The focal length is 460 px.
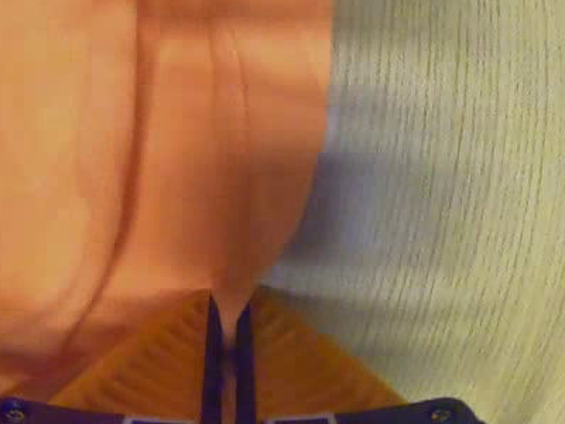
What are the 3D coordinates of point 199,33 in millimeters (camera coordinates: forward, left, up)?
(126, 25, 61)

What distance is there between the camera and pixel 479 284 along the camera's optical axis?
5.57 inches

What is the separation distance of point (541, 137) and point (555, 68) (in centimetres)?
3.1

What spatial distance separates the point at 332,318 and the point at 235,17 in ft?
0.364

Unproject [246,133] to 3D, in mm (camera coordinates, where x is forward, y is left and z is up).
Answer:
(131, 10, 26)

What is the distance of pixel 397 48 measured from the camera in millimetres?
134

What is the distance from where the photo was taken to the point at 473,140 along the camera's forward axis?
13.8 centimetres

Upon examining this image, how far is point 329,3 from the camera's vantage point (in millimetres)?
131

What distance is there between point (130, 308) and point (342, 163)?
8.4cm

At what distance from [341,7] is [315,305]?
4.27 inches

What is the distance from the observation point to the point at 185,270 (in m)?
0.136

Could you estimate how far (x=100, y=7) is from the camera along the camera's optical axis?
121 millimetres

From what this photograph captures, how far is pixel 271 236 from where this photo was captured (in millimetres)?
137

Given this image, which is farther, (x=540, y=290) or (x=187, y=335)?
(x=540, y=290)

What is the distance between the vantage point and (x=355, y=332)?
0.142 m

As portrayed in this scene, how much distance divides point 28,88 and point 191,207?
69 mm

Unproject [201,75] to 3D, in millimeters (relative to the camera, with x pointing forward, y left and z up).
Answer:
(128, 24, 46)

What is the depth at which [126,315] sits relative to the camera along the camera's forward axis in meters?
0.137

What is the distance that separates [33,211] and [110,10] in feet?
0.256
